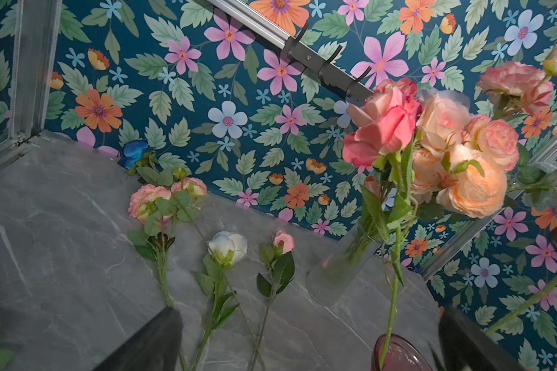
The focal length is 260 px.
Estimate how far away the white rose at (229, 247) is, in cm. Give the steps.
Actual size ≈ 6.5 cm
Endpoints: (218, 232), (239, 260)
Apparent size = √((239 - 218)² + (260 - 232)²) = 35 px
Depth = focal length · actual size / apparent size = 260 · 6.5 / 35 = 48.3 cm
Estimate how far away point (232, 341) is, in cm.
43.3
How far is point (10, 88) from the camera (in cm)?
47.9
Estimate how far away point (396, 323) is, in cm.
69.5
